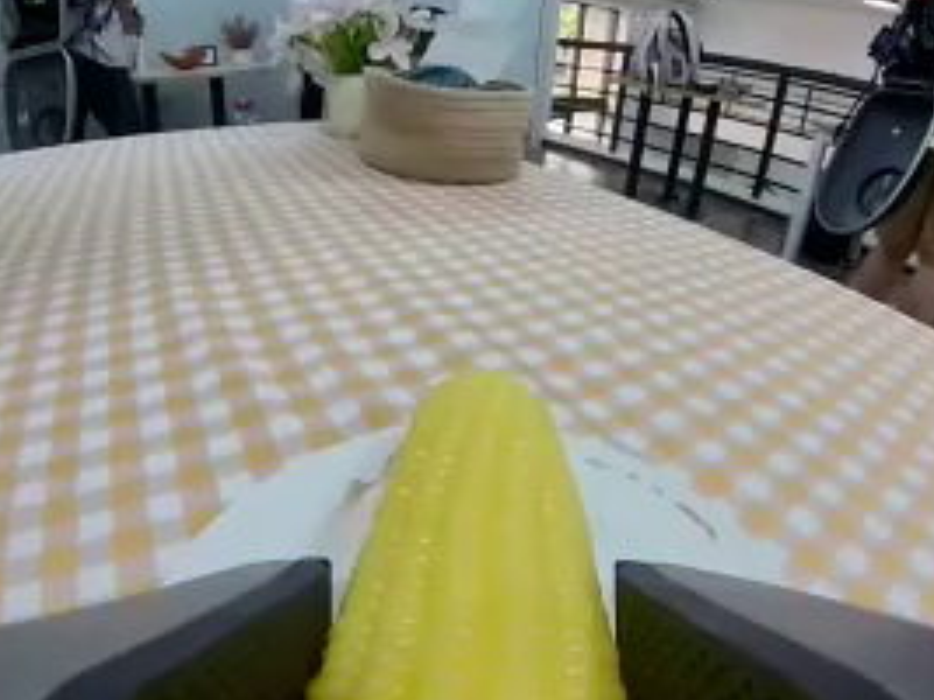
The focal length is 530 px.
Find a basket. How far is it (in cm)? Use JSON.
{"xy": [428, 134], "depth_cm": 43.9}
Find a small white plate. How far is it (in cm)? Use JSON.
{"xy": [320, 502], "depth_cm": 13.2}
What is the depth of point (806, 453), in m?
0.175
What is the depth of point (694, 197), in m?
3.038
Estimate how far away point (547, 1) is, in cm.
408.3
